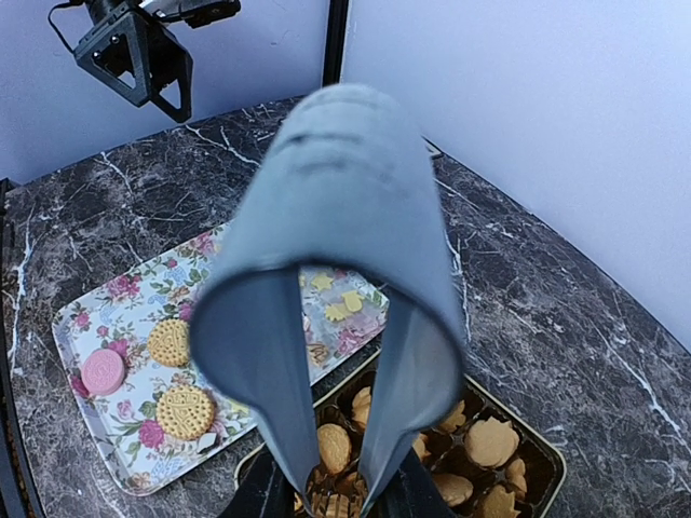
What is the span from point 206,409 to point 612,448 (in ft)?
1.295

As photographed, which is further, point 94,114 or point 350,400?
point 94,114

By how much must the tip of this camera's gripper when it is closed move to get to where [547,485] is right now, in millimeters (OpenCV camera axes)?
(156, 113, 113)

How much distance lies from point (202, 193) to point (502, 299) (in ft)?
1.330

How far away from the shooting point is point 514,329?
0.371 m

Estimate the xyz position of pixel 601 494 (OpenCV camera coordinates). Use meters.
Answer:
(0.254, 0.224, 0.239)

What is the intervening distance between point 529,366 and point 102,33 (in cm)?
51.1

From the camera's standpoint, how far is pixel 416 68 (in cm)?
62.5

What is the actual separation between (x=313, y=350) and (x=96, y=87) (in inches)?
22.46

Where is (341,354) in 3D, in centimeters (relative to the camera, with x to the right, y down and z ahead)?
(0.6, 8.5, 32.5)

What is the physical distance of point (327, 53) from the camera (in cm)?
75.5

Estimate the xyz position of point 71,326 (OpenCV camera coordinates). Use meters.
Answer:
(-0.268, 0.068, 0.307)

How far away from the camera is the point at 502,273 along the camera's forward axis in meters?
0.429

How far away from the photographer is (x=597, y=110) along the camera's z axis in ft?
1.315

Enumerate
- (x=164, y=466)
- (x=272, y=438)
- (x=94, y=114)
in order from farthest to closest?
(x=94, y=114) > (x=164, y=466) > (x=272, y=438)

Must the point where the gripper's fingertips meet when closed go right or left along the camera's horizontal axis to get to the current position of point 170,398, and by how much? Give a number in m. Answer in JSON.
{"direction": "left", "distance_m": 0.136}

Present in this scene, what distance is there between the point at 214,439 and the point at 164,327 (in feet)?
0.377

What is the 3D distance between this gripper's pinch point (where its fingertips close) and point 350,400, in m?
0.176

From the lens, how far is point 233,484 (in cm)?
6.6

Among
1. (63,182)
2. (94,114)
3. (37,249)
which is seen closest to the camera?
(37,249)

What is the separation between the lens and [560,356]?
1.149 feet

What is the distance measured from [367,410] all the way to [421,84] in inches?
23.53

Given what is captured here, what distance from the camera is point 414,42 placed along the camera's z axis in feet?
1.969

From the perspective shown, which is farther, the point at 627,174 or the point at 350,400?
the point at 627,174

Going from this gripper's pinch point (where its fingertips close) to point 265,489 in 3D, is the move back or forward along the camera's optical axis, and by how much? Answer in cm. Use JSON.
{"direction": "back", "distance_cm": 2.8}

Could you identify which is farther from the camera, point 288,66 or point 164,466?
point 288,66

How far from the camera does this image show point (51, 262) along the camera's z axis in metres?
0.360
